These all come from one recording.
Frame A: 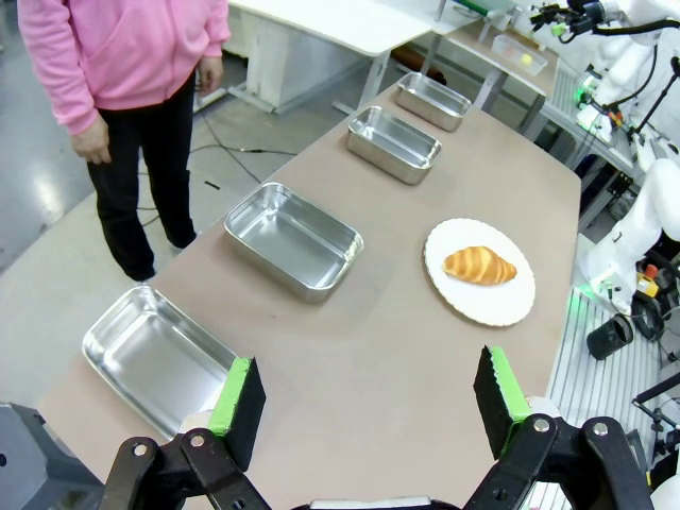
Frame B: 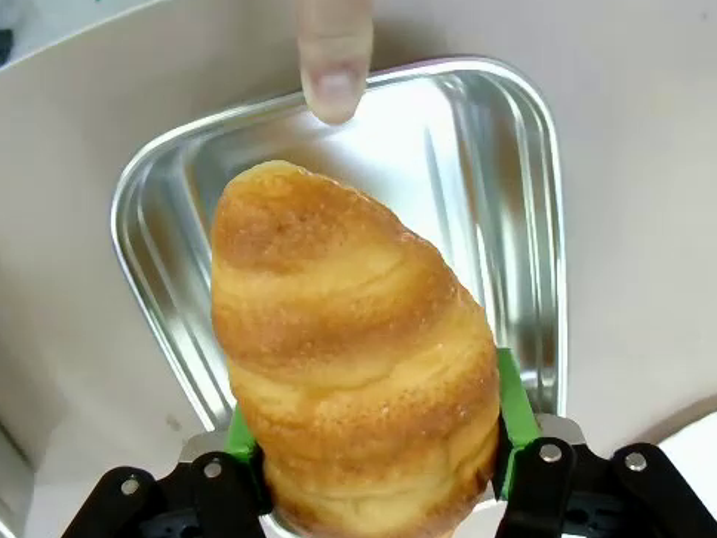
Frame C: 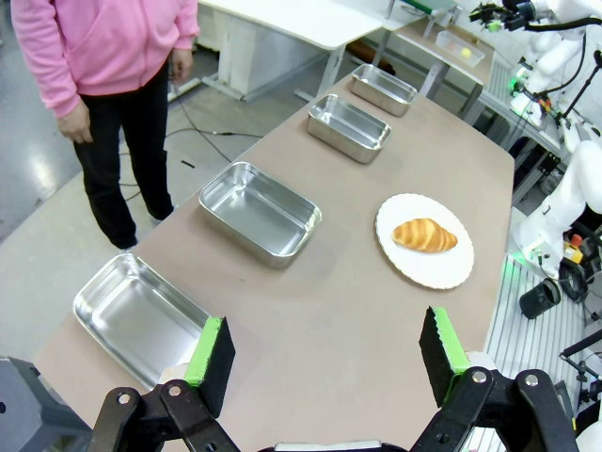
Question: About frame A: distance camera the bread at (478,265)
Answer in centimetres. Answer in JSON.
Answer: {"value_cm": 61.1}

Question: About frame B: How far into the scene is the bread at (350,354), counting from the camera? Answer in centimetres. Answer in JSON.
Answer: {"value_cm": 9.3}

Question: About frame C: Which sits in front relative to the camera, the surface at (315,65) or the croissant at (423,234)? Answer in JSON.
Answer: {"value": "croissant at (423,234)"}

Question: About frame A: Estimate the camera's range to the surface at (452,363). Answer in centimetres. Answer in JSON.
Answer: {"value_cm": 54.2}

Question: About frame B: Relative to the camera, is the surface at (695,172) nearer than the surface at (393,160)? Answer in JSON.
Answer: {"value": false}

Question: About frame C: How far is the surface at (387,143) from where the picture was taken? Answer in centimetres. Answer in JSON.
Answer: {"value_cm": 81.8}

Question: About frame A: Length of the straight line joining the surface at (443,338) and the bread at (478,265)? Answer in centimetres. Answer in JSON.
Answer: {"value_cm": 14.1}

